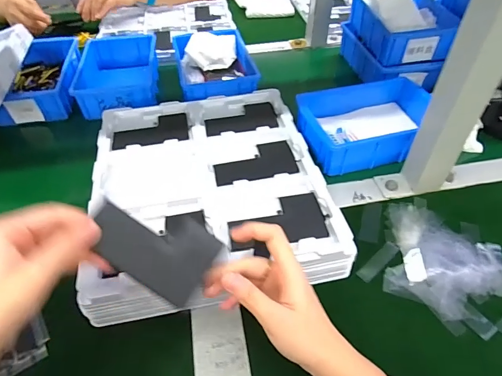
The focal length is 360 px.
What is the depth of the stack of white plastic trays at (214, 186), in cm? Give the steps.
Endpoints: (74, 288), (352, 231)
True size ≈ 36.7 cm
Size in the image = √((352 − 74)² + (288 − 231)²) = 284 px
Depth = focal length × true size / size in the image = 360 × 36.7 / 284 = 46.5 cm
